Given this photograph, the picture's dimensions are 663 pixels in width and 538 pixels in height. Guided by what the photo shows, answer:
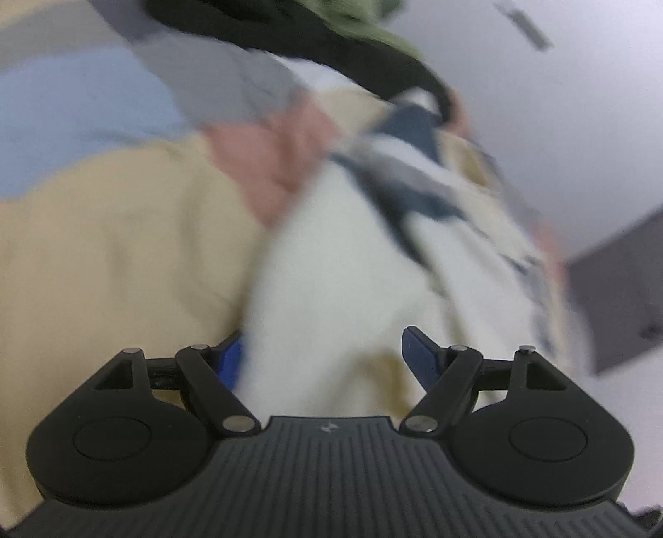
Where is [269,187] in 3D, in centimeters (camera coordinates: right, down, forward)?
(-5.5, -6.4, 25.9)

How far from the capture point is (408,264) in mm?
272

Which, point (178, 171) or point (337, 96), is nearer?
point (178, 171)

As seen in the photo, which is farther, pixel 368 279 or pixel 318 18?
pixel 318 18

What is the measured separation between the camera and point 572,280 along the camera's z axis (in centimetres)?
156.8

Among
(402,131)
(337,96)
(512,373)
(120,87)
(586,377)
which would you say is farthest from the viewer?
(586,377)

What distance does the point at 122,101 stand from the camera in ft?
0.608

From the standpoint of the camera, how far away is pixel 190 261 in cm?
17.5

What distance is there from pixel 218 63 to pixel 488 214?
47.5cm

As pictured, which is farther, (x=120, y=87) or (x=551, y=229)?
(x=551, y=229)

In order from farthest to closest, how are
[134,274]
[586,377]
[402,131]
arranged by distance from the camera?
[586,377]
[402,131]
[134,274]

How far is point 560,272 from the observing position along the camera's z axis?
0.787 meters

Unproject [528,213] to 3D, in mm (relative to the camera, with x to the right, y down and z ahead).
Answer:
(556, -137, 743)

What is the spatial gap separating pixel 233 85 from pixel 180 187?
16.6 centimetres

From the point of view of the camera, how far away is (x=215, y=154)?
233 mm

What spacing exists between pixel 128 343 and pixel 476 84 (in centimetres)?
186.6

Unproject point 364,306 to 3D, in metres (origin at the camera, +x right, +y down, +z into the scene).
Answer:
(0.021, 0.030, 0.207)

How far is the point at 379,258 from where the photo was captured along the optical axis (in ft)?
0.809

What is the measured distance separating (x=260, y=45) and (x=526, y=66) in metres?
1.629

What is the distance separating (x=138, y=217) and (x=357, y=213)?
0.166 meters

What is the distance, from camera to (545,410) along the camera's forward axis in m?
0.055

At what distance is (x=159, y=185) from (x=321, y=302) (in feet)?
0.449

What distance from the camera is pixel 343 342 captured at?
7.12 inches
